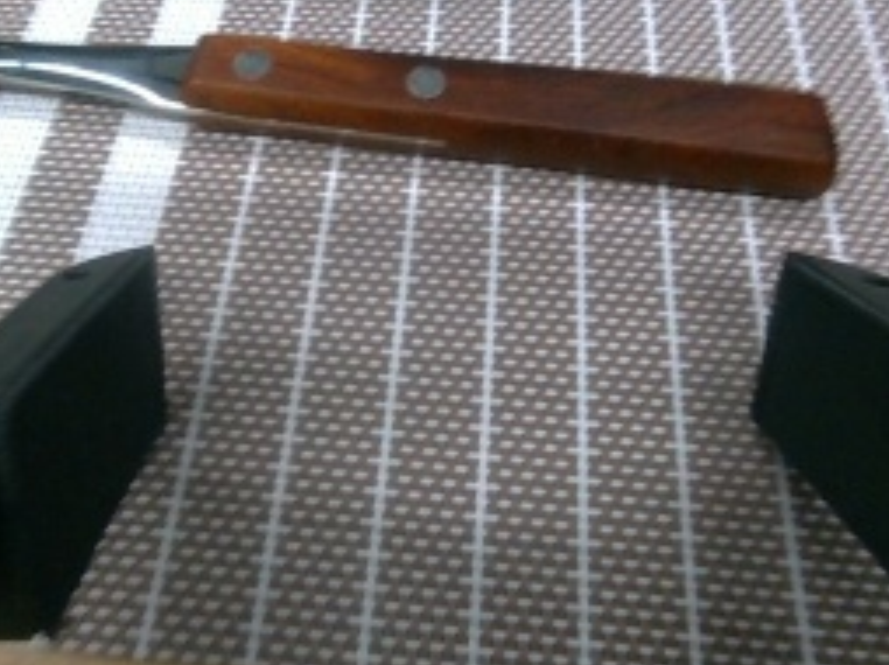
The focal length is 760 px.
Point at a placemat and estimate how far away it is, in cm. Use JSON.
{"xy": [463, 488], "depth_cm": 9.7}
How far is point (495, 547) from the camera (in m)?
0.093
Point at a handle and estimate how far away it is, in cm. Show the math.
Pixel: (680, 131)
Edges: (183, 82), (834, 147)
Size in the image = √((834 − 183)² + (147 − 82)²) = 654 px
Physical size ≈ 9.7 cm
Distance = focal length × physical size ÷ size in the image = 760 × 9.7 ÷ 654 = 11.3 cm
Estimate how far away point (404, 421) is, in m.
0.101
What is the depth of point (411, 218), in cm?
11.6
